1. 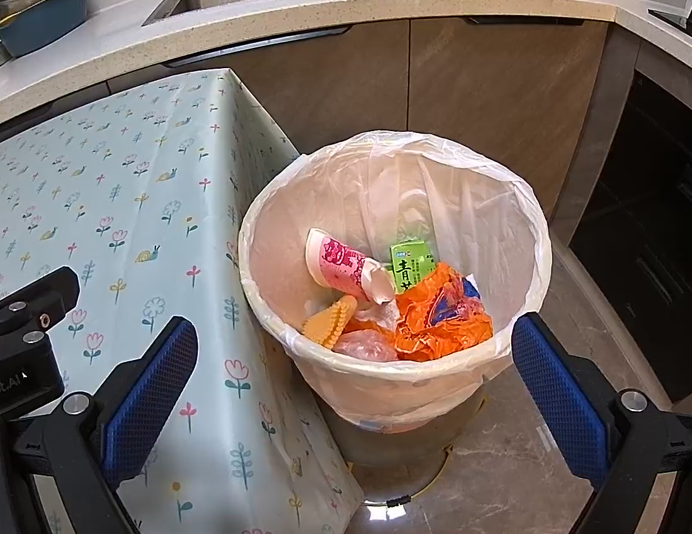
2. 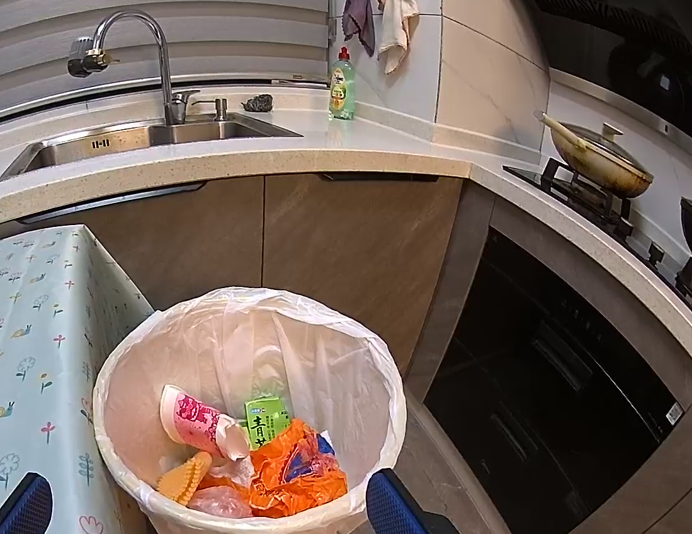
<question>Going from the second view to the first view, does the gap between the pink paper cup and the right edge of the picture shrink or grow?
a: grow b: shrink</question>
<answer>b</answer>
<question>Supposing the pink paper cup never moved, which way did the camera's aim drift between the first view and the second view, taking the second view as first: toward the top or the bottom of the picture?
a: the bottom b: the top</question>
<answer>a</answer>
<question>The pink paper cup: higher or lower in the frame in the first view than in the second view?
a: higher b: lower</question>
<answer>a</answer>
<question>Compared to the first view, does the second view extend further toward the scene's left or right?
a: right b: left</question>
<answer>a</answer>
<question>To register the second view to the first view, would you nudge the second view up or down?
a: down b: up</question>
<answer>b</answer>
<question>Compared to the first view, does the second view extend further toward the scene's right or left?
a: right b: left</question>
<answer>a</answer>
